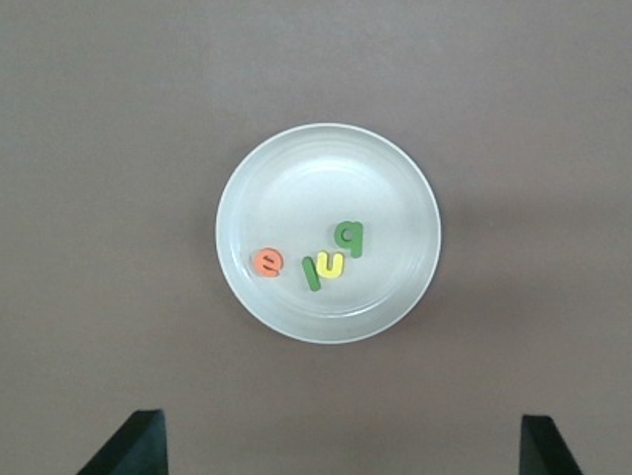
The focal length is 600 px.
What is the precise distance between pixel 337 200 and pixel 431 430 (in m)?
0.24

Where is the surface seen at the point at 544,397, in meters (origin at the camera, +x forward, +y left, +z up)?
(0.564, -0.219, -0.154)

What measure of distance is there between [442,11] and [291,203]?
215 millimetres

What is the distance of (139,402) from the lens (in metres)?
0.61

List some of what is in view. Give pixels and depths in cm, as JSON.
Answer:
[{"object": "beige plate", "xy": [337, 182], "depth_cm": 54.3}]

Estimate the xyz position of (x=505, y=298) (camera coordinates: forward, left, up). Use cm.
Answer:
(55.1, -17.7, -5.7)

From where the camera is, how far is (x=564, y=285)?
542 millimetres

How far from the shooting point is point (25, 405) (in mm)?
625

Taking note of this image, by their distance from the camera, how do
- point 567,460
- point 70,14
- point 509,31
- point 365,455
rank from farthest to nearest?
point 365,455
point 70,14
point 509,31
point 567,460

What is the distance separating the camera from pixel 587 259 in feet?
1.75

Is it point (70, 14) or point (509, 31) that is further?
point (70, 14)

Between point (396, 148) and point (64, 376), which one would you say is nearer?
point (396, 148)

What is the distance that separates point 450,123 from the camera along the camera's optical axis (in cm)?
52.5

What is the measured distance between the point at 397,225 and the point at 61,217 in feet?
1.01

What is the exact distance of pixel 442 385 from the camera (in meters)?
0.57

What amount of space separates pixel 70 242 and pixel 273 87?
0.24 m

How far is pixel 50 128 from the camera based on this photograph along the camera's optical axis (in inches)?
22.24

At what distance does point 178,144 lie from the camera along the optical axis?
556 mm
